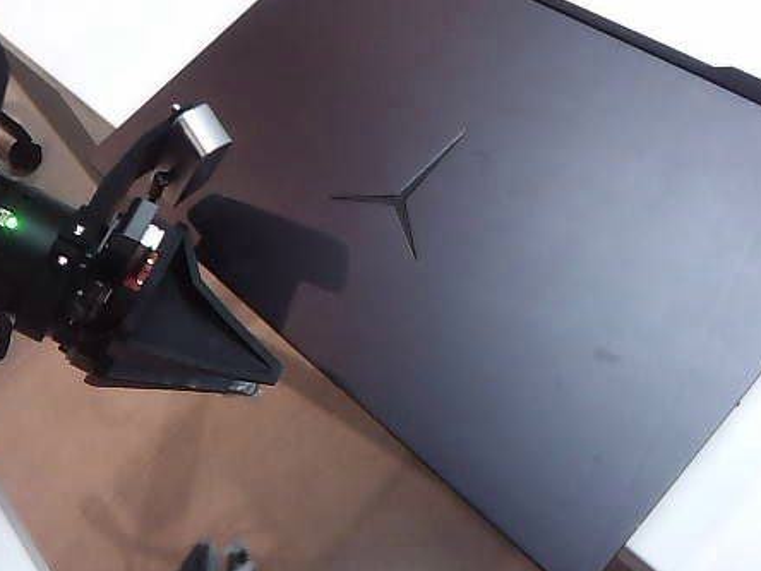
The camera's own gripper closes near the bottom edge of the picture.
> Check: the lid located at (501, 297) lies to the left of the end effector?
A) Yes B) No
B)
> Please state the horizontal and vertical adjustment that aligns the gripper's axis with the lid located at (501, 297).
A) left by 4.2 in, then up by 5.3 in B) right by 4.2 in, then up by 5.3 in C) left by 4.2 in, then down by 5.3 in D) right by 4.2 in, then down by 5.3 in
D)
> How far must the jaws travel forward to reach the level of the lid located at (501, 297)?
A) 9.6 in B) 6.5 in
A)
